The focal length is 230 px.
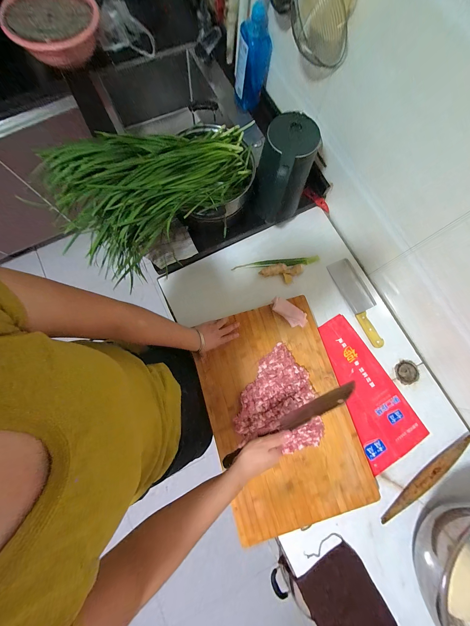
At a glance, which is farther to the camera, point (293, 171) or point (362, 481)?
point (362, 481)

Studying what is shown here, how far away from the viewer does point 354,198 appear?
2.326 ft

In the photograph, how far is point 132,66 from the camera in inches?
33.10

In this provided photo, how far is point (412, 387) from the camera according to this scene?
2.208ft

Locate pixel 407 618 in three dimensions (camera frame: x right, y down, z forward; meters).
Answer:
(0.417, 0.741, 0.555)

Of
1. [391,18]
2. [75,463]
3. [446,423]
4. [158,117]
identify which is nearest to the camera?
[75,463]

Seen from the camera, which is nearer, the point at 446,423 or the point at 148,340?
the point at 148,340

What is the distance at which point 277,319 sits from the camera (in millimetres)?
691

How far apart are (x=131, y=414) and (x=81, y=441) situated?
83 mm

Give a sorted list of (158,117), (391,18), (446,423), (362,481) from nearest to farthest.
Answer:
1. (391,18)
2. (362,481)
3. (446,423)
4. (158,117)

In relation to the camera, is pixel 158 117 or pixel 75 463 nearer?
pixel 75 463

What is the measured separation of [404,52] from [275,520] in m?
1.065

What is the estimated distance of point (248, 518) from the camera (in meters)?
0.565

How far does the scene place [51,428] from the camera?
0.683 ft

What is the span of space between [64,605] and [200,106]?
873mm

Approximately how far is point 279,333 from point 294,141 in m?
0.476

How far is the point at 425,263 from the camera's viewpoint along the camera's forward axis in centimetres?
64.2

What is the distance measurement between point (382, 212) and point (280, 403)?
24.71 inches

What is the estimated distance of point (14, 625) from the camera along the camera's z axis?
6.11 inches

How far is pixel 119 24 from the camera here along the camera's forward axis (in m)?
0.839

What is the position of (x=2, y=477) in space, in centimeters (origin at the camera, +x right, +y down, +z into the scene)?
(-17.9, 12.7, 17.7)

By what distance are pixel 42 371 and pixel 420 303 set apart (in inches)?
34.78

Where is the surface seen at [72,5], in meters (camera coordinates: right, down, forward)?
(-0.543, -1.025, 0.763)
